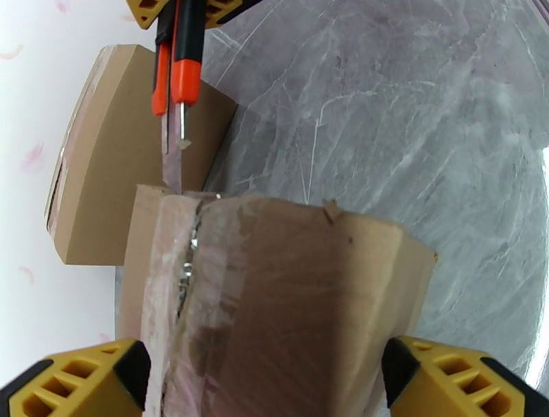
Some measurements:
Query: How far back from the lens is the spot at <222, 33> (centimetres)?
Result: approx. 41.0 cm
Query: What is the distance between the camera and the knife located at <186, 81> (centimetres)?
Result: approx. 11.3 cm
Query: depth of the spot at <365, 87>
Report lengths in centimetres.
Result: approx. 24.9 cm
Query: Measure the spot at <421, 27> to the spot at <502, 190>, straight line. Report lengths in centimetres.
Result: approx. 18.3 cm
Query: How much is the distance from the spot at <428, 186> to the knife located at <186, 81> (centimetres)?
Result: approx. 19.2 cm
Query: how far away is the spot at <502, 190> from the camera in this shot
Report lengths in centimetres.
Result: approx. 16.5 cm
